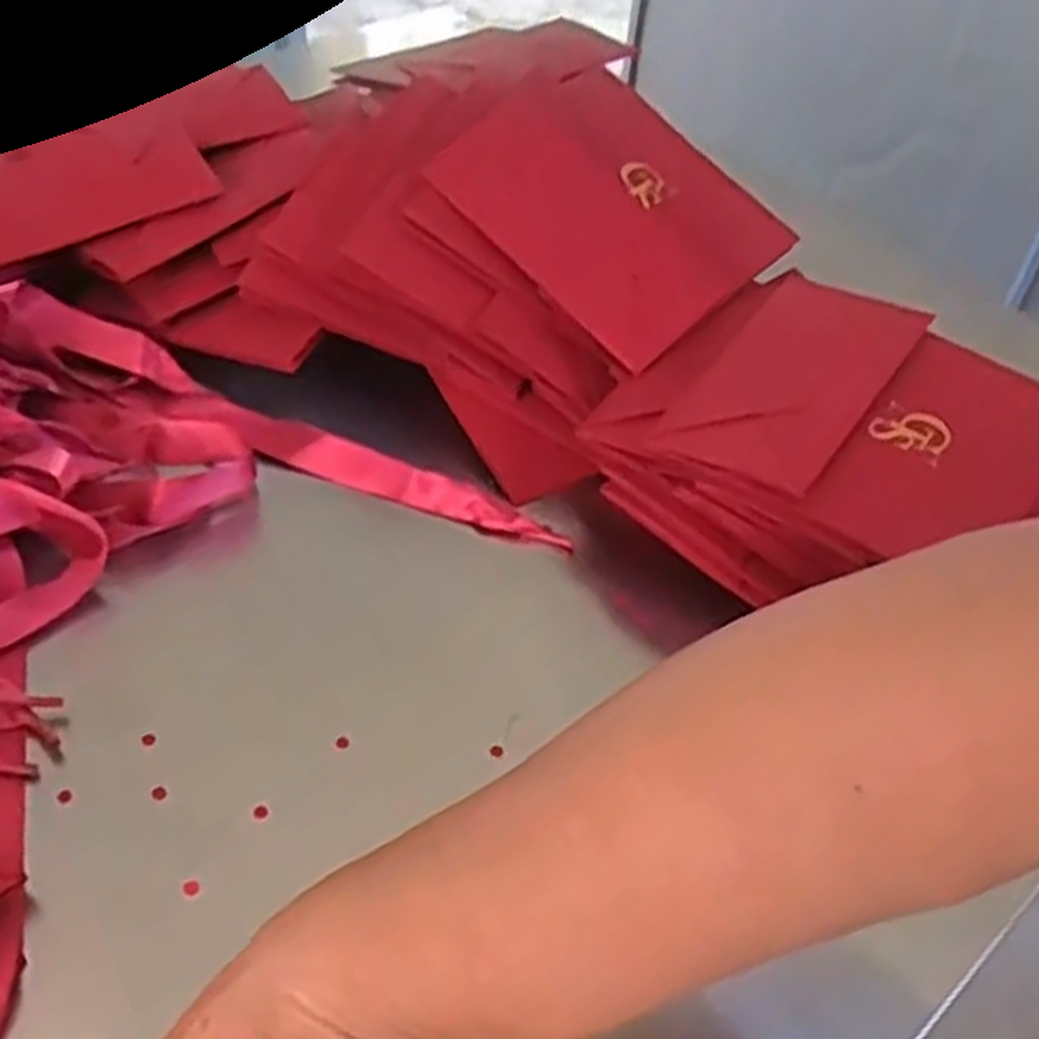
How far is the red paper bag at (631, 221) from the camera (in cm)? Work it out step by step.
Endpoints: (501, 103), (715, 309)
Actual size ~ 14.5 cm
Size in the image = sqrt((715 - 501)**2 + (309 - 103)**2) = 297 px
Focal length ~ 1070 px
Distance = focal length * actual size / size in the image = 1070 * 14.5 / 297 = 52.2 cm
